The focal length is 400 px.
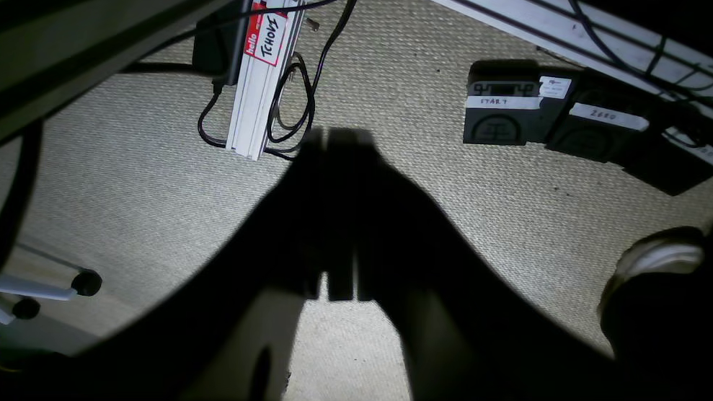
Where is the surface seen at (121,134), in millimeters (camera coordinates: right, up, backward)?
(-473, 133, -777)

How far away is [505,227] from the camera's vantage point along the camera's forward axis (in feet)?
2.453

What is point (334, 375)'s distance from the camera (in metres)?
1.229

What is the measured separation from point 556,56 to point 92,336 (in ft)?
5.307

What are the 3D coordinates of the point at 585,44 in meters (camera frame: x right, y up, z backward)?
(0.269, 0.184, -0.460)

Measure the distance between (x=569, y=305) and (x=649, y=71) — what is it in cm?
54.3

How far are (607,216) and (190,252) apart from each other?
90.2 cm

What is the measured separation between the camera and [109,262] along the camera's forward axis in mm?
1073

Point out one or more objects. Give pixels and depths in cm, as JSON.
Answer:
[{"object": "white-toed shoe", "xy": [653, 262], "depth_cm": 66.8}]

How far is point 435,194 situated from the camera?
28.67 inches

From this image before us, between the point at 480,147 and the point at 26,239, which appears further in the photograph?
the point at 26,239

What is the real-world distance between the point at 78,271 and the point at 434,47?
3.810ft

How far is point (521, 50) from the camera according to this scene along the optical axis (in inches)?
20.92

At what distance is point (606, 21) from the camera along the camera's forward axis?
17.21 inches

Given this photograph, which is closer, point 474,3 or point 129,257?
point 474,3

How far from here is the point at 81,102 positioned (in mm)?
744

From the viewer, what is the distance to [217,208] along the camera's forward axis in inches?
34.21

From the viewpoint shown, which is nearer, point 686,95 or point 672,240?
point 686,95
